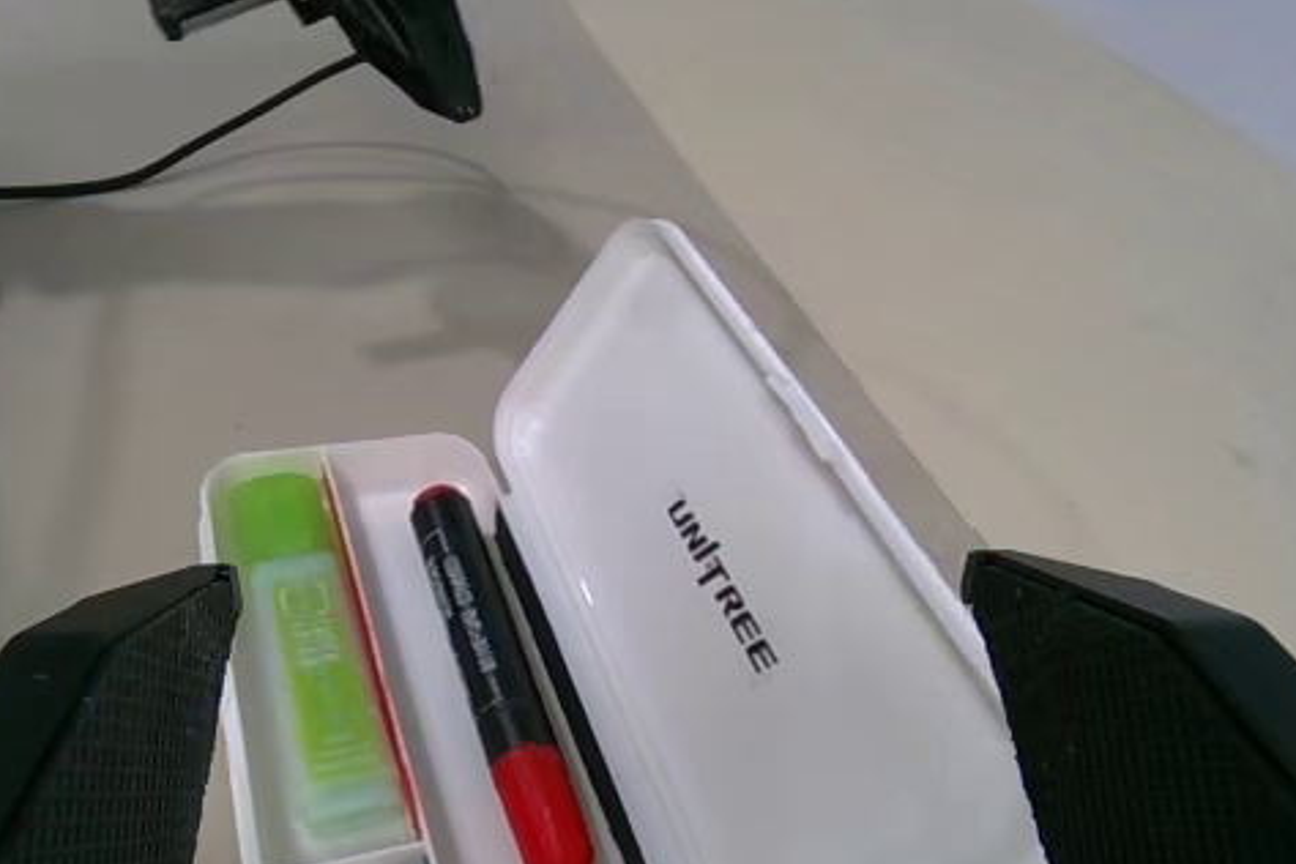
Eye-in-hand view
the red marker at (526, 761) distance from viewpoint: 10 in.
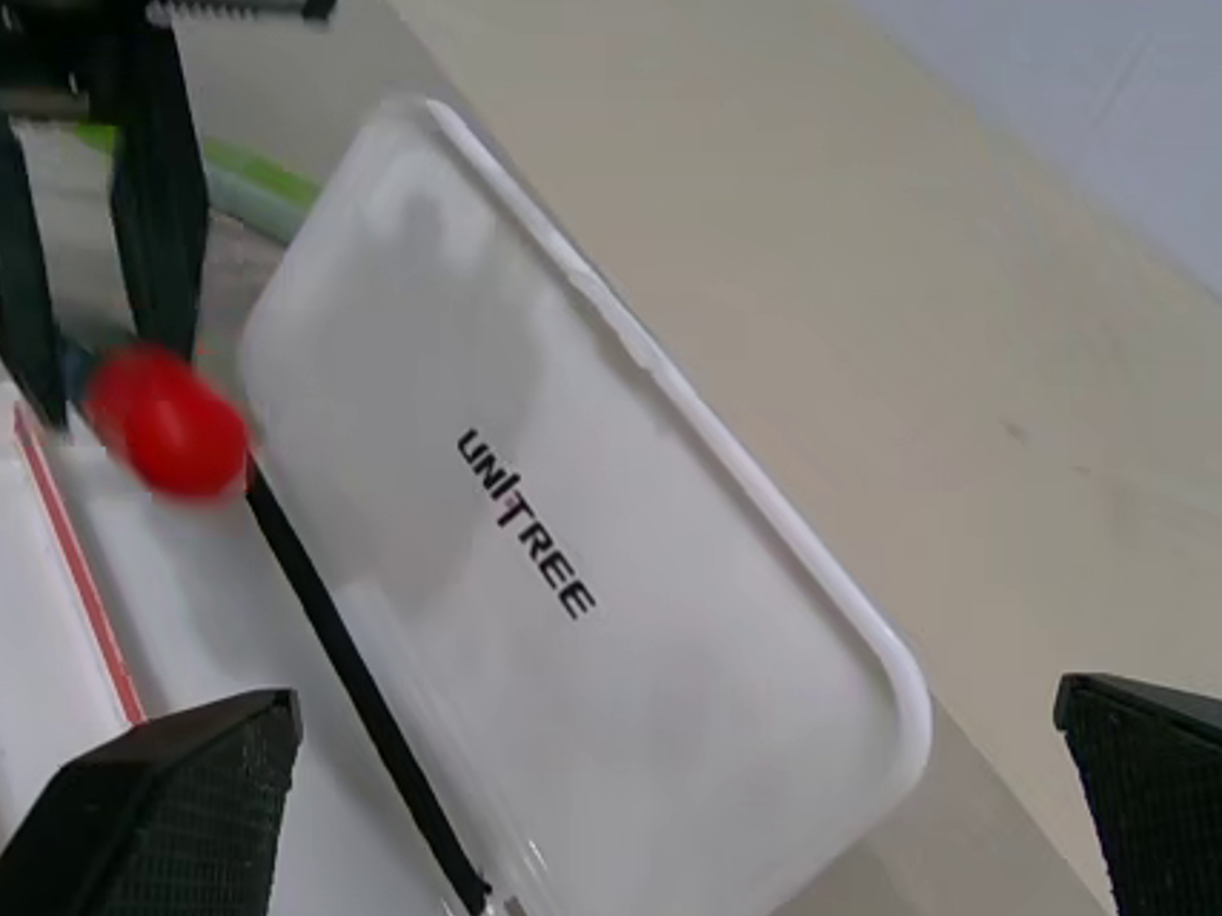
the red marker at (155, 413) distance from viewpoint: 8 in.
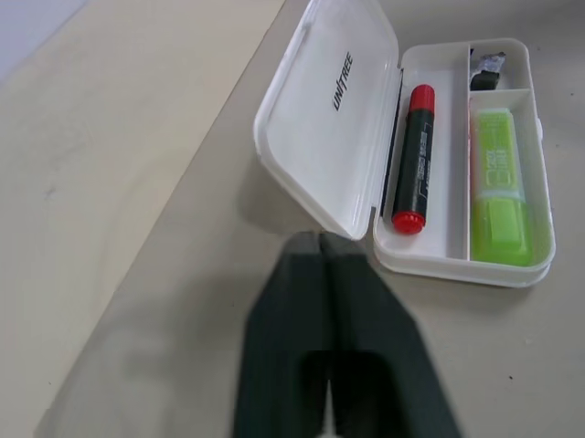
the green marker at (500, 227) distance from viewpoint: 7 in.
